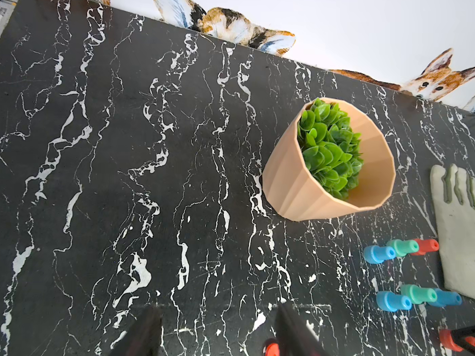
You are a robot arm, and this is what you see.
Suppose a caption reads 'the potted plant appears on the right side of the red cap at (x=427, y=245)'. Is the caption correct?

no

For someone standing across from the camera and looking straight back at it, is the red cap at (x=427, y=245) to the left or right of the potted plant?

left

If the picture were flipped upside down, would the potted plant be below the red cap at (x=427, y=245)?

yes

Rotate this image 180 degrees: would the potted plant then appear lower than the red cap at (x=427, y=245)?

yes

